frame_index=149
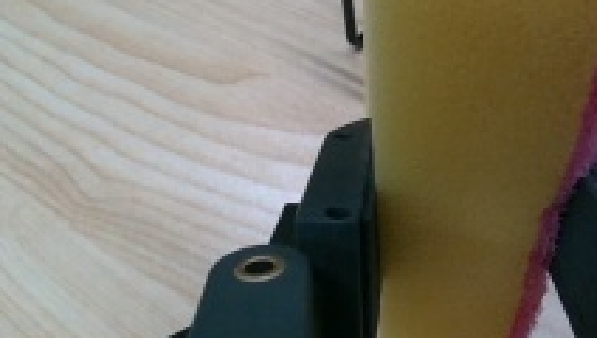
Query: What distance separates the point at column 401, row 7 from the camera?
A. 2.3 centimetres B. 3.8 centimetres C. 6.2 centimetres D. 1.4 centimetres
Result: C.
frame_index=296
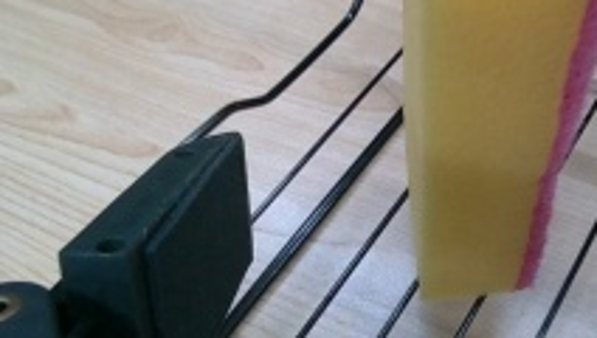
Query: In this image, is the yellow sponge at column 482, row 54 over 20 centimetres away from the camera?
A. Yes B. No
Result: B.
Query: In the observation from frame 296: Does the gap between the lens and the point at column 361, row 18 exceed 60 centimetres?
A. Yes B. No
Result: B.
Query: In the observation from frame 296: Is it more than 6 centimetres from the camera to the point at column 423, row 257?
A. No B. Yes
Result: B.
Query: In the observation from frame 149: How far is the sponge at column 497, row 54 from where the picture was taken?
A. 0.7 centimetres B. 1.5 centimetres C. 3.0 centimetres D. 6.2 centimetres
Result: D.
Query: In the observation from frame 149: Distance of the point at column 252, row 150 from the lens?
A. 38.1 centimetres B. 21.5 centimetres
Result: B.
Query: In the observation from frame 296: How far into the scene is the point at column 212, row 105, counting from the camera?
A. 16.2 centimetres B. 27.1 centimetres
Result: B.
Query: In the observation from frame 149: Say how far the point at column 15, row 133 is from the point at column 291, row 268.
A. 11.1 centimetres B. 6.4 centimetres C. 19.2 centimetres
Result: C.
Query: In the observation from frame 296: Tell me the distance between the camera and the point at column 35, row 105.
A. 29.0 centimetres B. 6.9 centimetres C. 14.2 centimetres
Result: A.
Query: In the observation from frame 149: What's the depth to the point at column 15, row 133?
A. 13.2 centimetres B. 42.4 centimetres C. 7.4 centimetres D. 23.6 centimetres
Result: D.
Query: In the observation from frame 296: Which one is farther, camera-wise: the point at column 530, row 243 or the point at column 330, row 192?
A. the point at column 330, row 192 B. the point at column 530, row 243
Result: A.
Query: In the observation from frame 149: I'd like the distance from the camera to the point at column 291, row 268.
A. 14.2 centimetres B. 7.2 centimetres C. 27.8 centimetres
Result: B.
